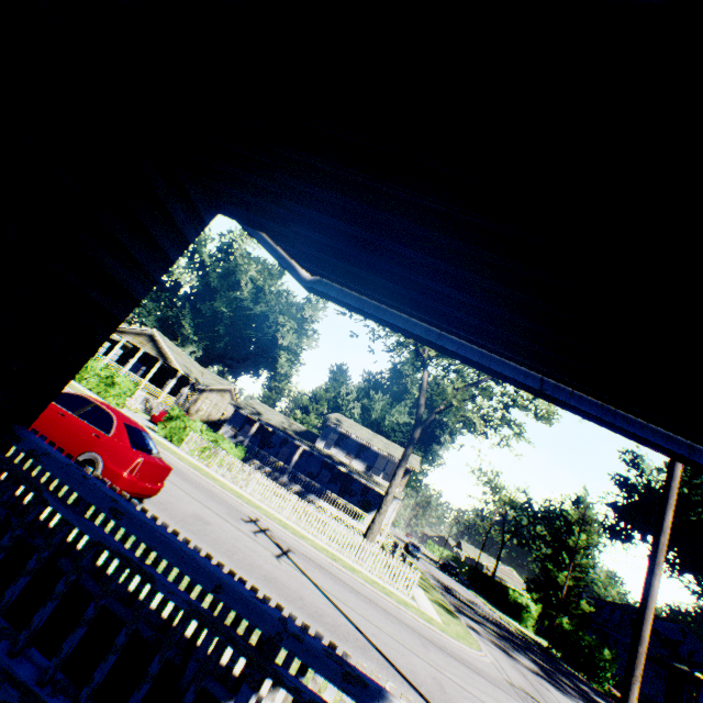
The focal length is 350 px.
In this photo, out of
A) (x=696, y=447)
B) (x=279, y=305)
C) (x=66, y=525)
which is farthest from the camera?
(x=279, y=305)

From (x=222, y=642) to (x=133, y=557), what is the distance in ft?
2.51

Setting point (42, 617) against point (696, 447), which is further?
point (696, 447)

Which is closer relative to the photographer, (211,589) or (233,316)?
(211,589)

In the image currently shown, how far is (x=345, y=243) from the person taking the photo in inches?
112

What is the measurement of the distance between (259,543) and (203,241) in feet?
223

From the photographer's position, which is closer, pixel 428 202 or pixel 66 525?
pixel 428 202

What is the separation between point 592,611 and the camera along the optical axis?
39625 mm

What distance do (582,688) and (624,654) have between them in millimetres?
41762

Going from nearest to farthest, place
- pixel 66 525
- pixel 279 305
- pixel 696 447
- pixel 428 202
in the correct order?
1. pixel 428 202
2. pixel 66 525
3. pixel 696 447
4. pixel 279 305

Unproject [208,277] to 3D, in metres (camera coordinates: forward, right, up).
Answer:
(65.62, -26.76, 13.84)

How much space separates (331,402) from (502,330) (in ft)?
187

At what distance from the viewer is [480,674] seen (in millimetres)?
11781

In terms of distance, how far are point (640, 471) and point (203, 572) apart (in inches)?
3134

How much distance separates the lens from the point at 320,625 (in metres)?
8.27

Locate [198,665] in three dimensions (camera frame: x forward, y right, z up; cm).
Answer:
(416, -182, -372)

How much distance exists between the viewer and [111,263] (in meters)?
2.73

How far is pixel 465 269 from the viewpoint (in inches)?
95.0

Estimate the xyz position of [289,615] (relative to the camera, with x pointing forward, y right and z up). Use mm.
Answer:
(4391, -775, -3300)

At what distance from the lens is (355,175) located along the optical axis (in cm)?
219

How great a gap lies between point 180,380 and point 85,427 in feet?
109

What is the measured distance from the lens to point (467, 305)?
9.00 feet

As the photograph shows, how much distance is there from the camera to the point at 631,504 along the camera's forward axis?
56.4m
